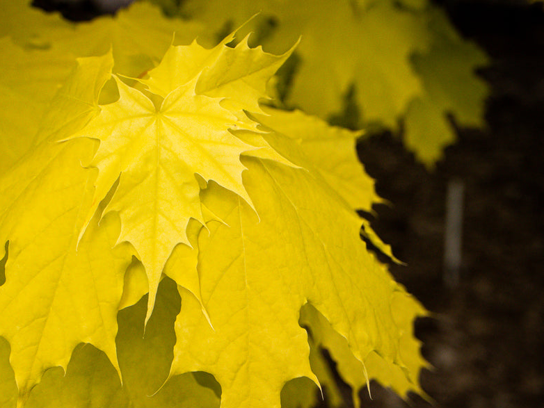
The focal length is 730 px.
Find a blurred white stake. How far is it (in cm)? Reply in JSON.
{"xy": [453, 233], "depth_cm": 115.0}
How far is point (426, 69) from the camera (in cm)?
58.2
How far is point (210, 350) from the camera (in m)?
0.26
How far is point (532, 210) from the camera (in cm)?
120.0
